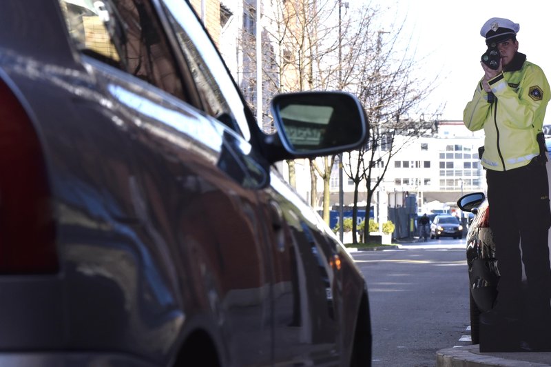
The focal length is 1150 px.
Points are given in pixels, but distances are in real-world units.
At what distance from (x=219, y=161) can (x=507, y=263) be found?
4802 millimetres

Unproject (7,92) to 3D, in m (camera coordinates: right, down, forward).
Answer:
(-0.36, -0.12, 1.56)

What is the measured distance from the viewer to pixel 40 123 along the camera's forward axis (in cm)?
156

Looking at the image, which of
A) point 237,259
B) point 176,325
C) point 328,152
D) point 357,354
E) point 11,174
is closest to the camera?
point 11,174

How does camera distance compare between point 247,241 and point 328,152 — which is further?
point 328,152

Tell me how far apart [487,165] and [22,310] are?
5581 mm

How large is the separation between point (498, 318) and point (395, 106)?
3754 cm

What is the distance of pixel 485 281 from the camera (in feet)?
23.5

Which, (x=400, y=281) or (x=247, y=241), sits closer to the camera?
(x=247, y=241)

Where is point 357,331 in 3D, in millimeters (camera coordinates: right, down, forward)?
(296, 531, 4148)

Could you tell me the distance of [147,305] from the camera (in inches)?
67.7

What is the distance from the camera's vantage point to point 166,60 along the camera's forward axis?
103 inches

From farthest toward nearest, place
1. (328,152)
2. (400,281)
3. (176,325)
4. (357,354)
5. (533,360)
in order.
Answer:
1. (400,281)
2. (533,360)
3. (357,354)
4. (328,152)
5. (176,325)

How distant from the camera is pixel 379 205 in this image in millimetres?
62750

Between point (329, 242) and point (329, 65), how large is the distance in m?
36.4

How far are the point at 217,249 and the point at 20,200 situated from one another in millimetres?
717

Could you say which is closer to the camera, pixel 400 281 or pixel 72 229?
pixel 72 229

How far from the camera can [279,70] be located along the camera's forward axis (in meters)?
38.6

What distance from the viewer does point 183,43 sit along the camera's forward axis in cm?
291

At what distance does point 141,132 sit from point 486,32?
17.2 ft

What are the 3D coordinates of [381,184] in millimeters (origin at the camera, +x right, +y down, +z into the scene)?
(6472, 63, 70688)

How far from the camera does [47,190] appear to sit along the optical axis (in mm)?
1526

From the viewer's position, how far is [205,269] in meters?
2.07
